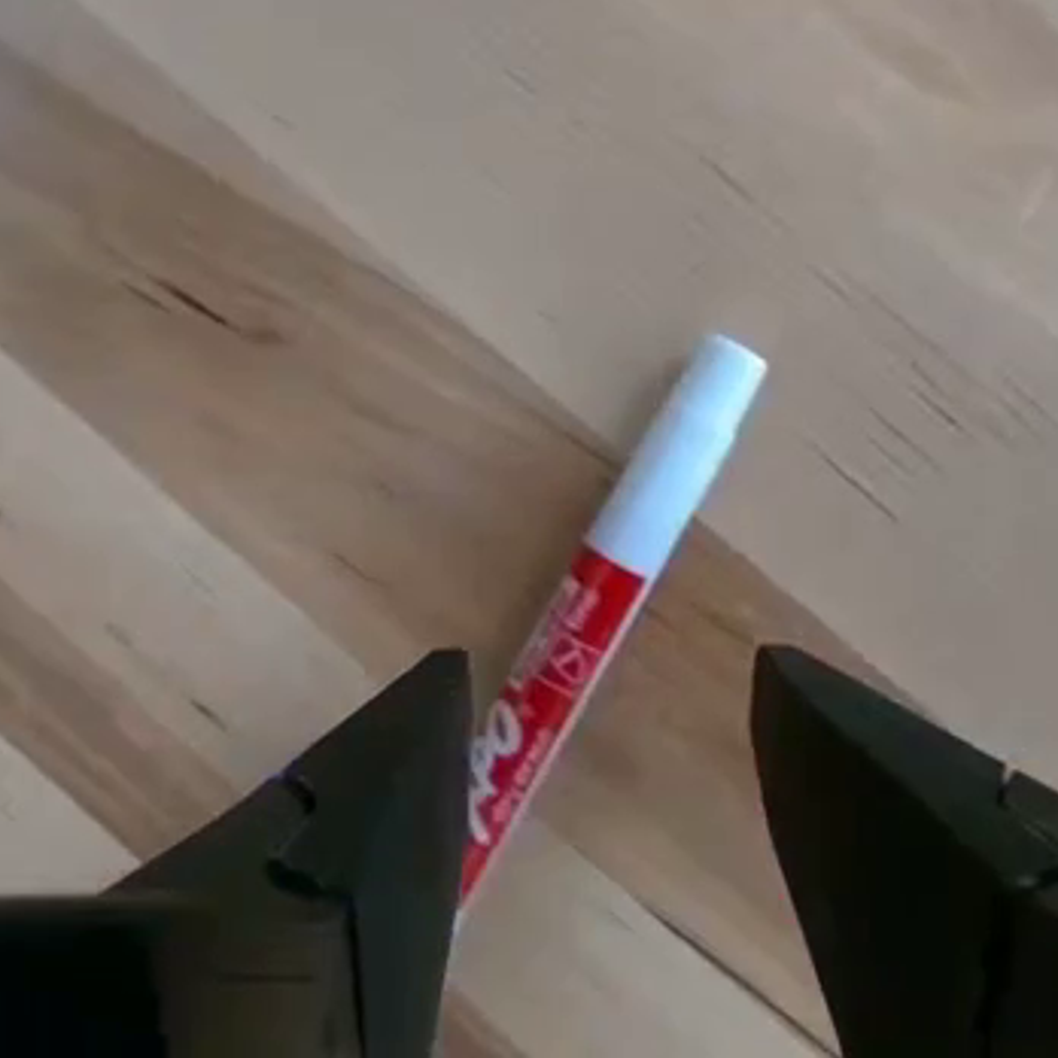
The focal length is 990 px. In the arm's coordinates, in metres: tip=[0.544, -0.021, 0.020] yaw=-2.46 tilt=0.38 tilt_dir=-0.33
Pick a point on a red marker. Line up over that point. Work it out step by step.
Red marker: pixel (649, 512)
Going straight down, the gripper lands at: (637, 655)
Gap right in the picture ≈ 0.002 m
Gap up in the picture ≈ 0.018 m
Picture right, in the arm's axes = (cos(yaw), sin(yaw)) = (cos(-2.46), sin(-2.46)) = (-0.777, -0.630)
Picture up, in the arm's axes = (-sin(yaw), cos(yaw)) = (0.630, -0.777)
Move = gap right × picture right + gap up × picture up = 0.002 × (-0.777, -0.630) + 0.018 × (0.630, -0.777) = (0.010, -0.015) m
Target = tip + move = (0.544, -0.021) + (0.010, -0.015) = (0.554, -0.036) m
Length of the move = √(0.010² + (-0.015)²) = 0.018 m
Already lined up (within 0.02 m)? 0.018 < 0.02, so yes
